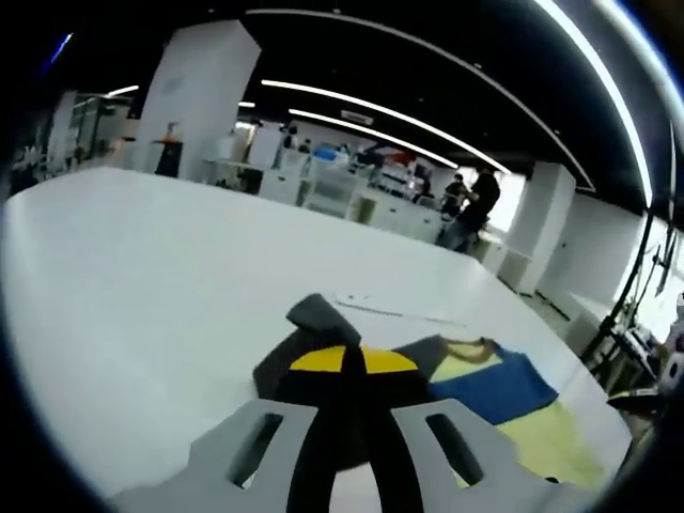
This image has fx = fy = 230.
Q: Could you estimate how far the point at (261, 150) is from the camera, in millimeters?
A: Approx. 2012 millimeters
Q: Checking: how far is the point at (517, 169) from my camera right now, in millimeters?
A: Approx. 4223 millimeters
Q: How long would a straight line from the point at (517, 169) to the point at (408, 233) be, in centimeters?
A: Approx. 431.1 centimeters
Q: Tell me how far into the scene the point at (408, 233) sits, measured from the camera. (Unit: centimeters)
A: Approx. 240.8 centimeters
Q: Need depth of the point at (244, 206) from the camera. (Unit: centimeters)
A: Approx. 72.8 centimeters
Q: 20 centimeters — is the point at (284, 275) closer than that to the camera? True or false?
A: False
